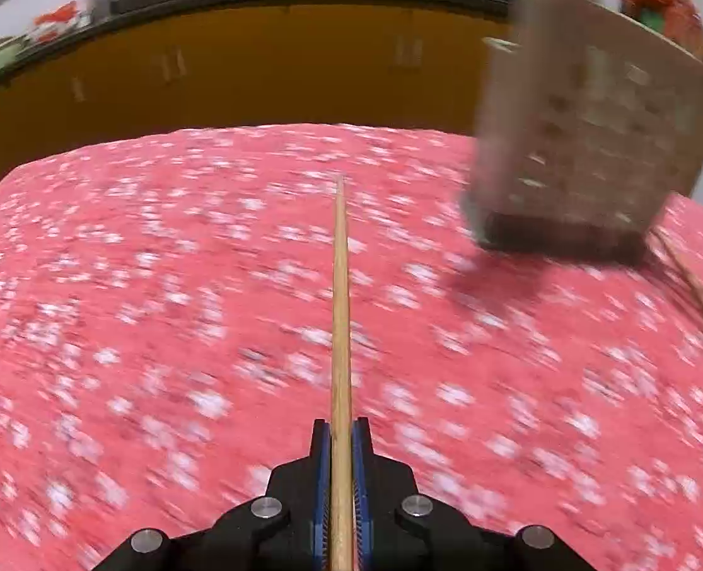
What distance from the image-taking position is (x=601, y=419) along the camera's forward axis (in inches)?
5.15

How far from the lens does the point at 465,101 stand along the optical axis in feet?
3.944

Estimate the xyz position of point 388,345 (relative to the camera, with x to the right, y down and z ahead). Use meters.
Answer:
(0.015, 0.024, 0.155)

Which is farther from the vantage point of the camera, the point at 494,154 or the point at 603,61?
the point at 494,154

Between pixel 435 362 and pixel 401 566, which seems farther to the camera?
pixel 435 362

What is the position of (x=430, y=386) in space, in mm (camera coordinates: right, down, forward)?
(30, 38, 142)

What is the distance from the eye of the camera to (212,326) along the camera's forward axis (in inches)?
6.22

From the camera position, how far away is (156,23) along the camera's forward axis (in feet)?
3.055

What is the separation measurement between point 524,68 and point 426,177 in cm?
12.3

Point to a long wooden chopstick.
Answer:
(340,315)

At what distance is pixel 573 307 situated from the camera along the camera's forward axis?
17.6 centimetres

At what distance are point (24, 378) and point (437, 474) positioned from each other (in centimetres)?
18.4

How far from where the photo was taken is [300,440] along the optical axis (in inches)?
4.88

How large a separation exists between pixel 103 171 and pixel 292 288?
22.5cm

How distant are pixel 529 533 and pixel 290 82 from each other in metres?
1.323

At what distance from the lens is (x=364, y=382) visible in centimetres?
14.2

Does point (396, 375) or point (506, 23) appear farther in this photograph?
point (506, 23)

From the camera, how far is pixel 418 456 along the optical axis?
4.79 inches
